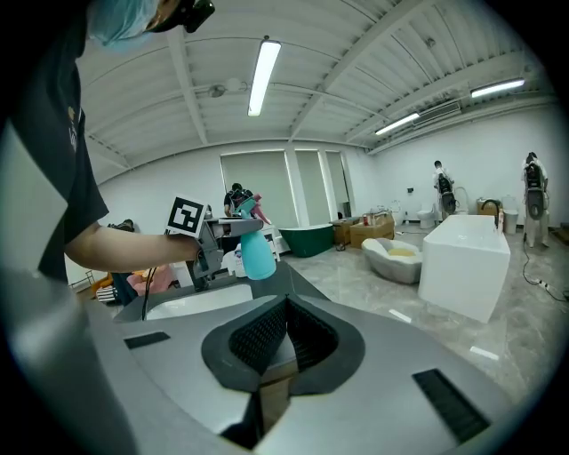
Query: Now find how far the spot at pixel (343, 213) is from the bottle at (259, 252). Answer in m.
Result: Approximately 4.16 m.
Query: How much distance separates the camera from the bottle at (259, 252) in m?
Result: Approximately 0.32 m.
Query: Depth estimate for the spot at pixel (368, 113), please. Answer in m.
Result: Approximately 2.23 m.
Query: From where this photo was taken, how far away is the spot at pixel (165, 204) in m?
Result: Approximately 2.23 m.
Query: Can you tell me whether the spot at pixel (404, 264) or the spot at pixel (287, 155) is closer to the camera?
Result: The spot at pixel (404, 264).
